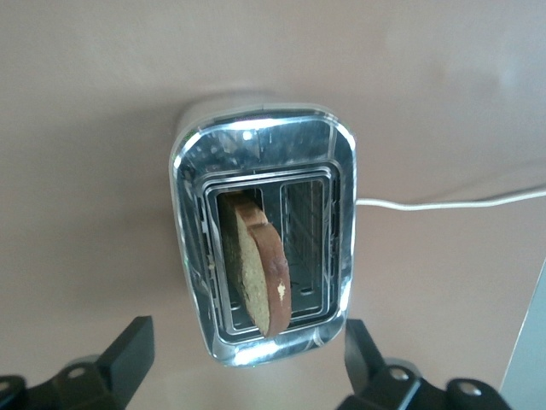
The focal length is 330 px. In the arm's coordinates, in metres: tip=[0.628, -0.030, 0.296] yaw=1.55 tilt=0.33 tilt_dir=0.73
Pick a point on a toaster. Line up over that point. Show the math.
Toaster: at (287, 154)
Going straight down, the gripper lands at: (225, 224)
Offset right in the image ≈ 0.050 m
Offset up in the image ≈ 0.061 m
Image right, in the arm's axes = (cos(yaw), sin(yaw)) = (cos(1.55), sin(1.55)) = (0.021, 1.000)
Image up, in the arm's axes = (-sin(yaw), cos(yaw)) = (-1.000, 0.021)
Move = offset right · image right + offset up · image up = 0.050 · (0.021, 1.000) + 0.061 · (-1.000, 0.021) = (-0.060, 0.051) m
Target = tip + move = (0.628, -0.030) + (-0.060, 0.051) = (0.568, 0.021) m
Length of the move = √((-0.060)² + 0.051²) = 0.079 m
Already lined up (within 0.02 m)? 0.079 ≥ 0.02, so no
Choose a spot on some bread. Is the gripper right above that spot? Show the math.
Bread: at (257, 264)
Going straight down, the gripper lands at: (225, 224)
Offset right in the image ≈ 0.018 m
Offset up in the image ≈ -0.016 m
Image right, in the arm's axes = (cos(yaw), sin(yaw)) = (cos(1.55), sin(1.55)) = (0.021, 1.000)
Image up, in the arm's axes = (-sin(yaw), cos(yaw)) = (-1.000, 0.021)
Move = offset right · image right + offset up · image up = 0.018 · (0.021, 1.000) + (-0.016) · (-1.000, 0.021) = (0.016, 0.018) m
Target = tip + move = (0.628, -0.030) + (0.016, 0.018) = (0.644, -0.012) m
Length of the move = √(0.016² + 0.018²) = 0.024 m
Lined up (within 0.02 m)? 0.024 ≥ 0.02, so no
